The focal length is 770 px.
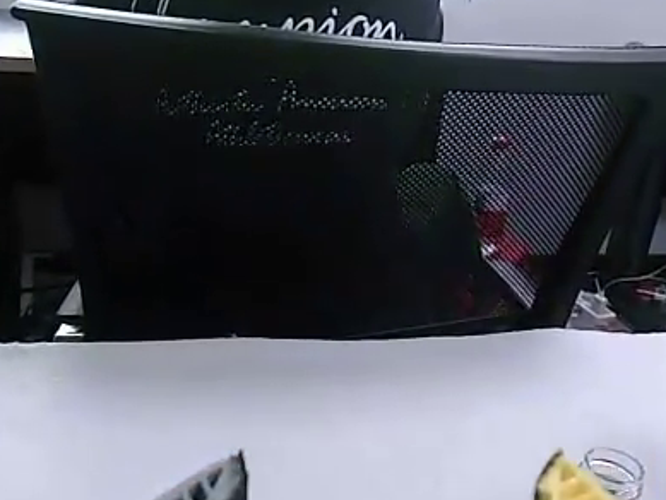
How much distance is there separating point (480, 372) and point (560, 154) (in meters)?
0.196

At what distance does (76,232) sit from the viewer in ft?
2.070

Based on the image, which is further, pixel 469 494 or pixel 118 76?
pixel 118 76

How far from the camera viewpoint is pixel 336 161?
1.904 ft

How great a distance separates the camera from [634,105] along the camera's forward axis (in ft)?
1.865

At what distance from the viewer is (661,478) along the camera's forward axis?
1.351 ft

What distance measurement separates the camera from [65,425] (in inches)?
16.51

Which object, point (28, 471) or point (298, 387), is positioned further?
point (298, 387)

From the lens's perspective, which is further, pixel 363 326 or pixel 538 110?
pixel 363 326

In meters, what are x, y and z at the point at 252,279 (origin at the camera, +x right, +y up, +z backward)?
(-0.068, -0.025, -0.650)

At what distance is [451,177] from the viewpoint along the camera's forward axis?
0.600 metres

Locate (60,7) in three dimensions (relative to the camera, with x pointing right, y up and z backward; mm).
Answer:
(-172, 152, -497)

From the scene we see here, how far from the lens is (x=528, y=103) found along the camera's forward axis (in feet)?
1.825

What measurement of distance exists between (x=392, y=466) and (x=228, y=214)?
274mm

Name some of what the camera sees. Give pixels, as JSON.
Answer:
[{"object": "black mesh chair", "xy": [358, 175]}]

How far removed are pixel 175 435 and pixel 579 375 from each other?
0.857 feet

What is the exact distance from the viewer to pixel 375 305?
0.675m

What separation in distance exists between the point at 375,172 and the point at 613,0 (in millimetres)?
1818
